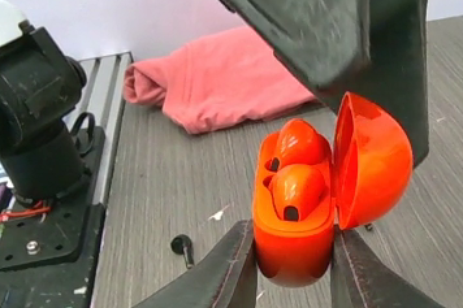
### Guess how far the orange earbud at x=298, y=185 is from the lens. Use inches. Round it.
5

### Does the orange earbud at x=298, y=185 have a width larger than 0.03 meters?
nope

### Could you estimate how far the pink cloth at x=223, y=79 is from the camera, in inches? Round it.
23

